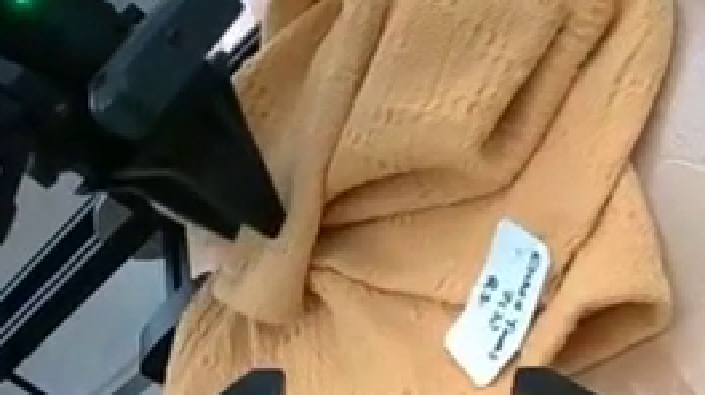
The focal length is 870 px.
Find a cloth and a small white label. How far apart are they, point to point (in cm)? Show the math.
Cloth: pixel (452, 78), depth ≈ 31.2 cm
Small white label: pixel (490, 334), depth ≈ 26.9 cm
Offset in the image plane ≈ 8.9 cm
Depth offset = 31.2 - 26.9 = 4.3 cm
Distance = sqrt(offset in the image plane^2 + depth offset^2) = sqrt(8.9^2 + 4.3^2) = 9.9 cm
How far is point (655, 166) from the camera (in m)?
0.281
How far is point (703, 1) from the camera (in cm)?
30.5
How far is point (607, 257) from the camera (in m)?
0.260
